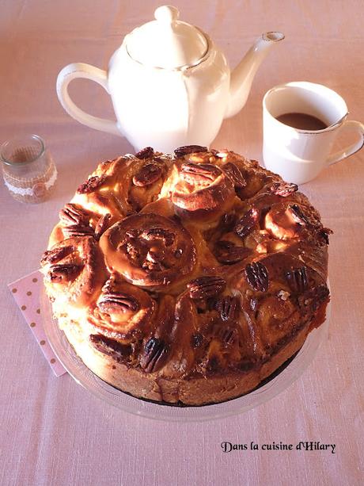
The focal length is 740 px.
The pecan nut half at pixel x=118, y=303 lies at roughly 60 cm from the camera.
The real-world distance between the pink polka dot napkin at pixel x=34, y=315 and the glass cake plate at pixel x=178, y=410 is approximately 19 cm.
The white teapot sits 75 cm from the camera.
Comparing the teapot lid and the round cake of buns, the smaller distance from the camera belongs to the round cake of buns.
The camera is separated from the surface at x=286, y=403 by 71 cm.
The pink polka dot napkin has a depth from the camera of 75 cm.
Measured from the camera, the farther of the glass cake plate and the surface at x=22, y=214 is the surface at x=22, y=214.
By my estimate, the surface at x=13, y=210 is 83 cm from the camera.
